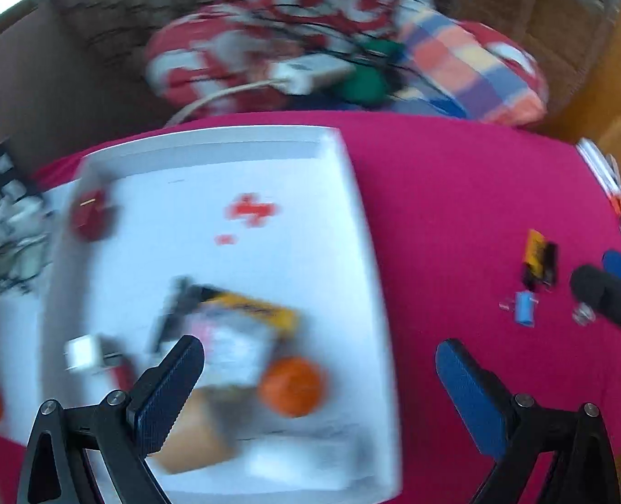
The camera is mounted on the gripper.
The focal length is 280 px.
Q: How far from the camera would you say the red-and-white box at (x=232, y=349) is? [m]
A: Around 0.163 m.
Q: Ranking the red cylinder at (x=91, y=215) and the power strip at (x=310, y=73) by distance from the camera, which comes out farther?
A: The farther one is the power strip.
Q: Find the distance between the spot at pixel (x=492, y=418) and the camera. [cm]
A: The spot at pixel (x=492, y=418) sits about 5.8 cm away.
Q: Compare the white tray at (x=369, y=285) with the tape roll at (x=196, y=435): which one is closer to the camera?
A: The nearer one is the tape roll.
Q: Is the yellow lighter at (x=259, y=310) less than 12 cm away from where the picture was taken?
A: no
